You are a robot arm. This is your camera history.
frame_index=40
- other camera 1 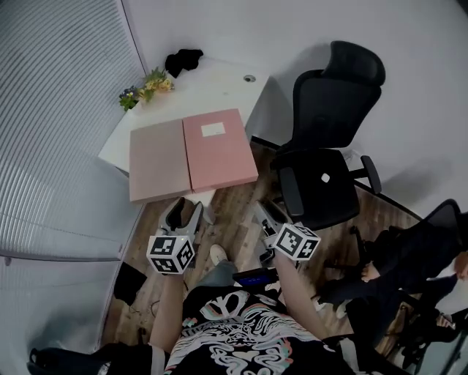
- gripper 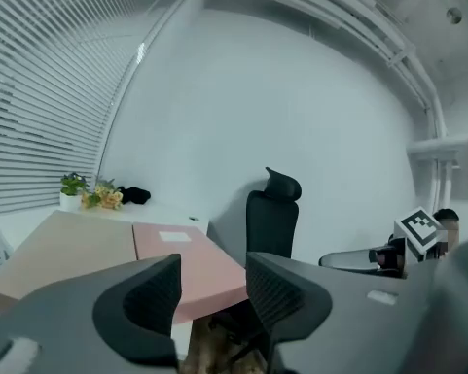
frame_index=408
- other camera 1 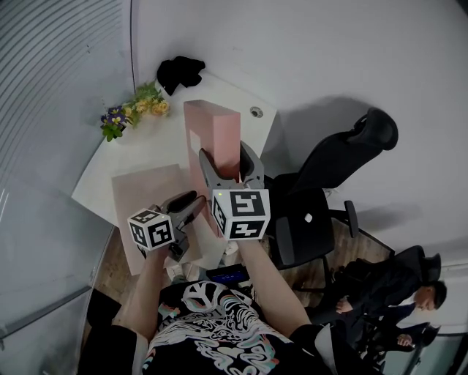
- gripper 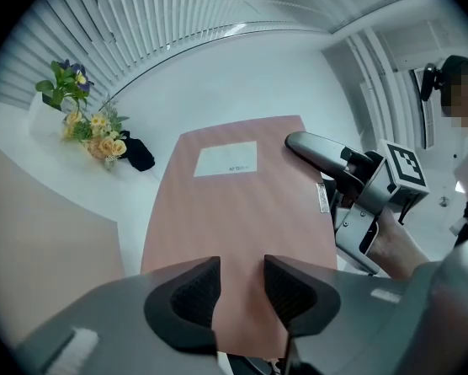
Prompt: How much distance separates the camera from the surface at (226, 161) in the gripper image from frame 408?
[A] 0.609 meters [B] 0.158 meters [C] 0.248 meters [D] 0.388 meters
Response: B

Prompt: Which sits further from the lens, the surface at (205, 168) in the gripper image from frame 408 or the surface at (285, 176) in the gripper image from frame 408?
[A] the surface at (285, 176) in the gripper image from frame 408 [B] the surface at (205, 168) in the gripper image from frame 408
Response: B

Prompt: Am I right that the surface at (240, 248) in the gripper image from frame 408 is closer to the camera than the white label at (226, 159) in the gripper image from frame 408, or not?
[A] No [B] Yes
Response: B

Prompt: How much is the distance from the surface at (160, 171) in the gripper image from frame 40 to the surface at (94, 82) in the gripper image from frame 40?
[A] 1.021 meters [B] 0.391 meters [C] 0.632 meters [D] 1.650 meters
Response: C

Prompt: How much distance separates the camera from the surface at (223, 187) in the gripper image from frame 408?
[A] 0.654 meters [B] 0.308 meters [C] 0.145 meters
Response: C

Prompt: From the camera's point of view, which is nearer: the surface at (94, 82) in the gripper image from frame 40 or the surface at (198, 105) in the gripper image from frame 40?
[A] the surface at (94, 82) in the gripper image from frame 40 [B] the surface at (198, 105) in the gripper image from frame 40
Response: A

